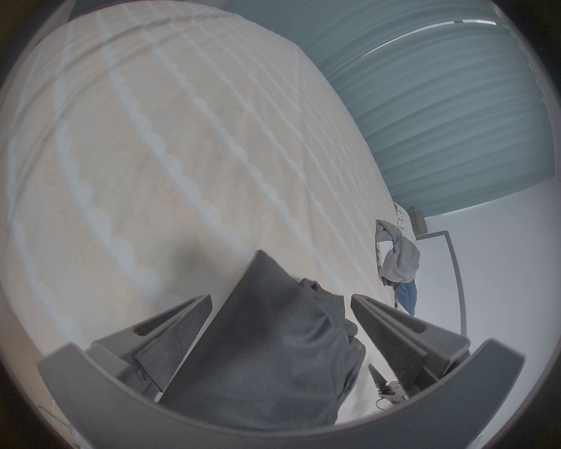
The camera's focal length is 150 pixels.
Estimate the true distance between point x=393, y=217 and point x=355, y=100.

101.0 cm

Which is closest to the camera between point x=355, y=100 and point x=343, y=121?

point x=343, y=121

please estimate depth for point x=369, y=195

53.0 cm

